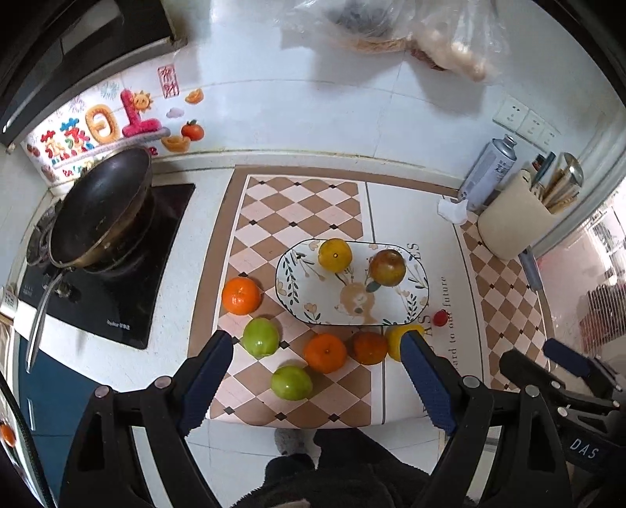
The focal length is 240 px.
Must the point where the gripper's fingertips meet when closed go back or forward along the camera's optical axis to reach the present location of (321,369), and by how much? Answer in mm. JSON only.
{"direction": "forward", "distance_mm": 197}

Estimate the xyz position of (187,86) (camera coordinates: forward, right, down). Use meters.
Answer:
(0.344, -0.269, -0.377)

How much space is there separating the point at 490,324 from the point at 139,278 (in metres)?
0.750

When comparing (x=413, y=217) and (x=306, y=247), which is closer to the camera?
(x=306, y=247)

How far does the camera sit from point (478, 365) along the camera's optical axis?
0.371 m

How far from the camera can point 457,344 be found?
1.281 ft

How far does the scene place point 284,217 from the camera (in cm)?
49.1

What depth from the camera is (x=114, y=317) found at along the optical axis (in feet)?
1.148

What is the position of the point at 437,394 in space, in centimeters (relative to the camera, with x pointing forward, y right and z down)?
(7.3, 4.6, 4.9)

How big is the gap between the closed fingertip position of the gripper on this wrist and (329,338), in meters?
0.227

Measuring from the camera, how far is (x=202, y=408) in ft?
0.243

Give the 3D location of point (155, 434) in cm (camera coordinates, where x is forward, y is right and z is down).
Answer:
(4.6, -4.8, 5.0)

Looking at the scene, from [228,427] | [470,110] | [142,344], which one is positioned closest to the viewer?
[142,344]

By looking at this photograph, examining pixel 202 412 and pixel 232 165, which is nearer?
pixel 202 412

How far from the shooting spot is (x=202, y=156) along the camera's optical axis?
515 millimetres

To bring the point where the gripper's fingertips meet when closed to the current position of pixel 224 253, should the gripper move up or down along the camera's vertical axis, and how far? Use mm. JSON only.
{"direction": "up", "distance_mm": 60}

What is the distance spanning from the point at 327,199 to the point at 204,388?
1.607ft

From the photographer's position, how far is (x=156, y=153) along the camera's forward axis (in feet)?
1.615

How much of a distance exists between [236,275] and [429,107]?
534 mm

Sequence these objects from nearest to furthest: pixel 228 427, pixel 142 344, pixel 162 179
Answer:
pixel 142 344, pixel 162 179, pixel 228 427

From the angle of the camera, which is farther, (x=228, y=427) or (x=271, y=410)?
(x=228, y=427)

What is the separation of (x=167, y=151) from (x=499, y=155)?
82.8 centimetres

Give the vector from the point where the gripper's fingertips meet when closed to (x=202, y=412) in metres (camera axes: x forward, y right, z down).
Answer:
(-0.056, -0.044, 0.023)

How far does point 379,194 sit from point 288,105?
0.294 metres

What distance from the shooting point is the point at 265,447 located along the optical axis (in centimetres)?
87.4

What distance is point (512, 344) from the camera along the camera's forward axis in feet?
1.285

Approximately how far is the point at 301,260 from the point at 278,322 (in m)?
0.119
